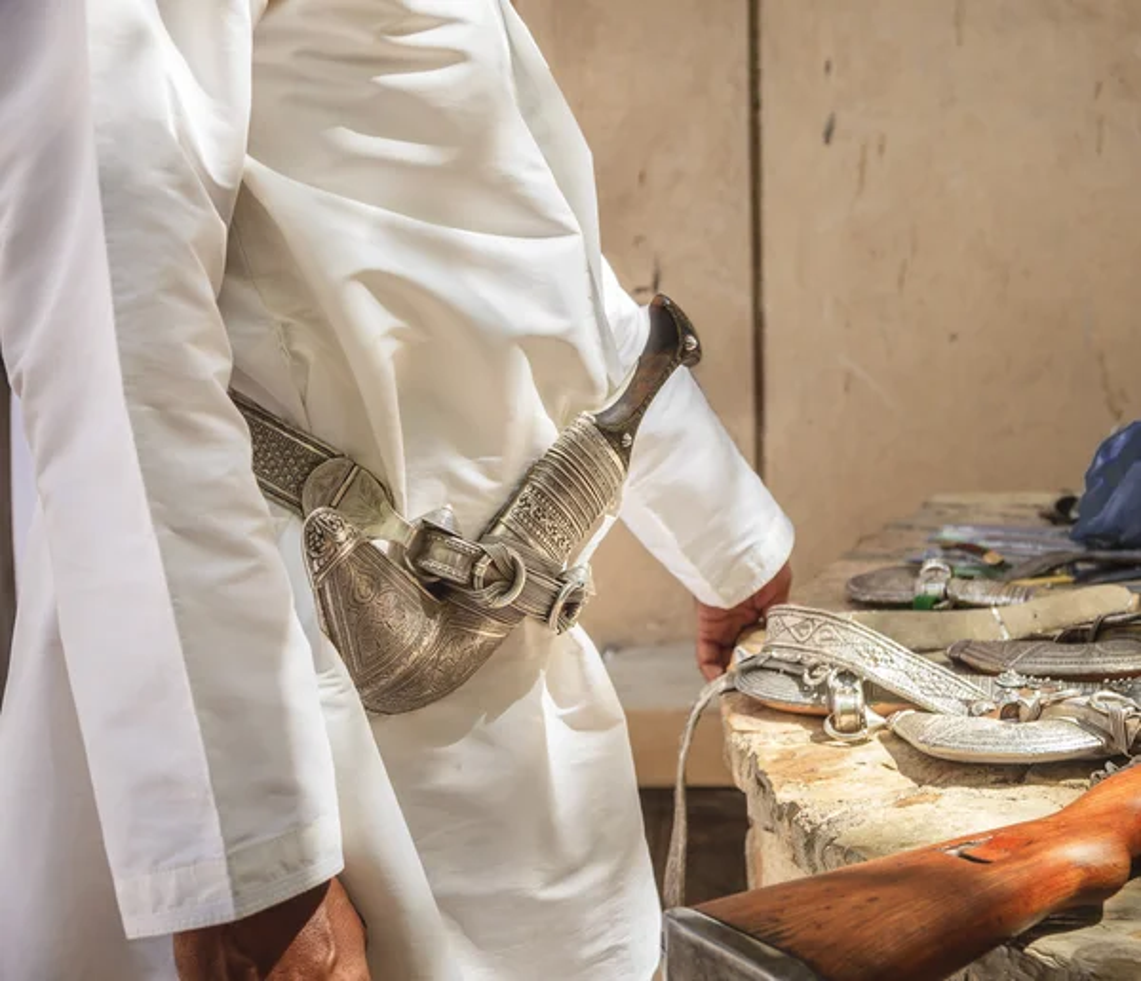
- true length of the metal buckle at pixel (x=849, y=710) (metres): 0.05
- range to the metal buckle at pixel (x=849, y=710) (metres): 1.47
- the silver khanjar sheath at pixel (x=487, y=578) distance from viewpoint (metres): 1.37
